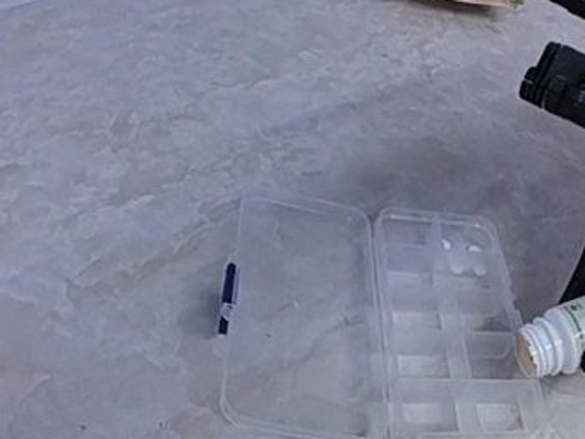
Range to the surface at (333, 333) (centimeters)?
27.1 cm.
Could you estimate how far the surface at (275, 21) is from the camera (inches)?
19.6 in.
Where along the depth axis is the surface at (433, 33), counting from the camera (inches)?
20.6 in.
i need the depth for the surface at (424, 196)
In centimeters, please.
35.2 cm.
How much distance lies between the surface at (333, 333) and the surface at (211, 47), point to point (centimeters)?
26.9 cm.
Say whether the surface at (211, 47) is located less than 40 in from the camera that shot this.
Yes.
